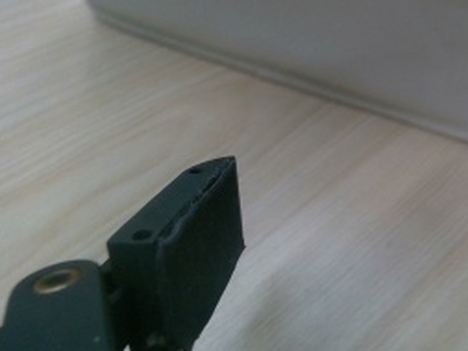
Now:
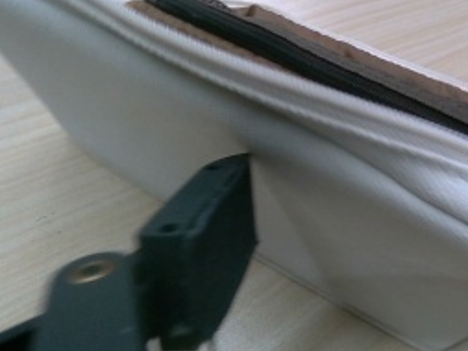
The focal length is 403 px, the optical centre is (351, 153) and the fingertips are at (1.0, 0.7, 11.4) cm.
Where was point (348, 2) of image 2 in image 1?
out of view
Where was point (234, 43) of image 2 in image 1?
out of view
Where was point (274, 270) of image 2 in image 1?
[318, 96]
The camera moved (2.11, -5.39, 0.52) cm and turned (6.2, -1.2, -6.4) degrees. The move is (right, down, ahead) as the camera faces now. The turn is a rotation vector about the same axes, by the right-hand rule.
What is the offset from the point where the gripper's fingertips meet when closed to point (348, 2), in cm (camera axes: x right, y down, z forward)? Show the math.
In image 1: out of view, so can't triangulate
Estimated depth ≈ 30.6 cm
Right of the camera = (x - centre x) * depth / focal length = (348 - 351) * 30.6 / 403 = -0.2 cm
Down from the camera = (y - centre y) * depth / focal length = (2 - 153) * 30.6 / 403 = -11.5 cm
From the fingertips = (right, down, depth) - fingertips = (-0.2, -11.5, 30.6) - (1.0, 0.7, 11.4) = (-1.2, -12.2, 19.2) cm
Is that point where the fingertips would close? no
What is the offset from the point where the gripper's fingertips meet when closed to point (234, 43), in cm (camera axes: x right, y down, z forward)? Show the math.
In image 1: out of view, so can't triangulate
Estimated depth ≈ 12.7 cm
Right of the camera = (x - centre x) * depth / focal length = (234 - 351) * 12.7 / 403 = -3.7 cm
Down from the camera = (y - centre y) * depth / focal length = (43 - 153) * 12.7 / 403 = -3.5 cm
From the fingertips = (right, down, depth) - fingertips = (-3.7, -3.5, 12.7) - (1.0, 0.7, 11.4) = (-4.7, -4.2, 1.3) cm
Is that point where the fingertips would close? no
